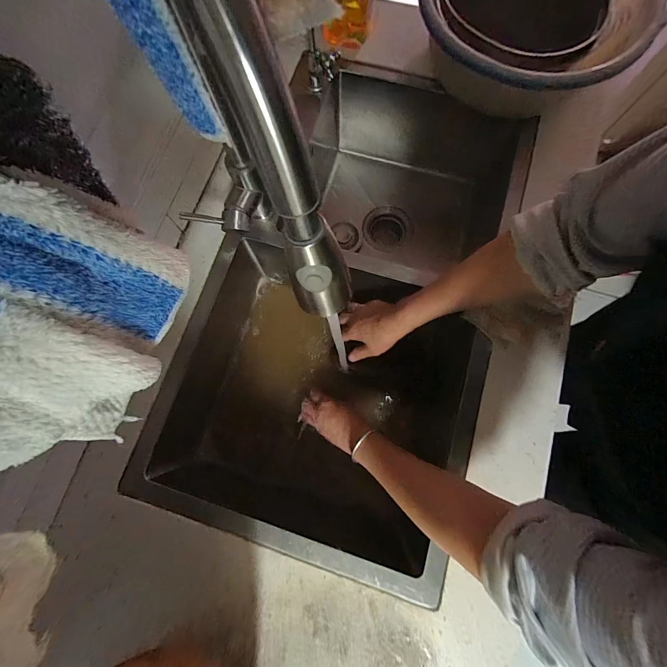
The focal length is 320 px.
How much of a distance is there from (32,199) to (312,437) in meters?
0.563

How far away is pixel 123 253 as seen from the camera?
7.06 inches

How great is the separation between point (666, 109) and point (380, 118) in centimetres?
135.2

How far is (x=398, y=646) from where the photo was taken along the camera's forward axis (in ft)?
1.291

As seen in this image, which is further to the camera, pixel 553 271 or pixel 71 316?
pixel 553 271

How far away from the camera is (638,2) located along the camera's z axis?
556 millimetres

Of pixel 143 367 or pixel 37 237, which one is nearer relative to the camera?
pixel 37 237

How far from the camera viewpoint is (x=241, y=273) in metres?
0.631

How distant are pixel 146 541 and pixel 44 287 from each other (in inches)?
17.64

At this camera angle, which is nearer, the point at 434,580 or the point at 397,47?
the point at 434,580

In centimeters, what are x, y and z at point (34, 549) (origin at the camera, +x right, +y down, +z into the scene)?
(-17.6, 12.7, 19.2)

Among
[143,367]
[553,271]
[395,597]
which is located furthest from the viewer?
[395,597]

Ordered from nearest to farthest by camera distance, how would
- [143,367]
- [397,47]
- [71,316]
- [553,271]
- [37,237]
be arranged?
[37,237] < [71,316] < [143,367] < [553,271] < [397,47]

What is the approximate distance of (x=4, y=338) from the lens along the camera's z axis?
146 mm

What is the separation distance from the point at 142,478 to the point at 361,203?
68.3cm

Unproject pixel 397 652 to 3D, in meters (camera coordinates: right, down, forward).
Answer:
(0.076, 0.379, 0.392)

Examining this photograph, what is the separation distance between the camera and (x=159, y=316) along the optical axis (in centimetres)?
21.7

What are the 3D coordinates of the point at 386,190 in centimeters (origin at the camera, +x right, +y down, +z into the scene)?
(12.5, -33.8, 76.0)

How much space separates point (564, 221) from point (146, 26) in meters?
0.369

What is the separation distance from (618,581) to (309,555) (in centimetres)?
32.0

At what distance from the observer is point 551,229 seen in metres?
0.342

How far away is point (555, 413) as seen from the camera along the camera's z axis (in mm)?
445

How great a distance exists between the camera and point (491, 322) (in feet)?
1.535
